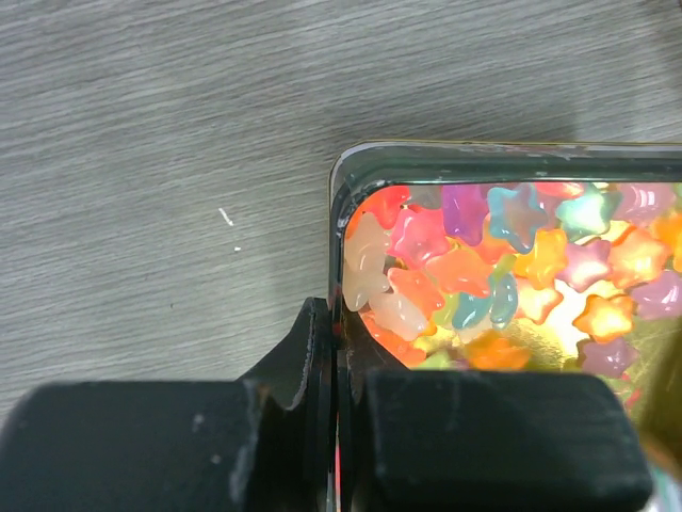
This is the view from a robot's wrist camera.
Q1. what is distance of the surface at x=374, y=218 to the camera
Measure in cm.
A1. 14.3 centimeters

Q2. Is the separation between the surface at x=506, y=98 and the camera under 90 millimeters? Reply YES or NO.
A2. NO

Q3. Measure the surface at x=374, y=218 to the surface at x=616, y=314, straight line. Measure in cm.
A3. 10.9 centimeters

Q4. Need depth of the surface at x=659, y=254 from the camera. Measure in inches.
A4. 6.4 inches

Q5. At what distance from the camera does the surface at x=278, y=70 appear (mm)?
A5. 194 millimeters

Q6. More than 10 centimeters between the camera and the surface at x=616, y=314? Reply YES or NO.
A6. YES

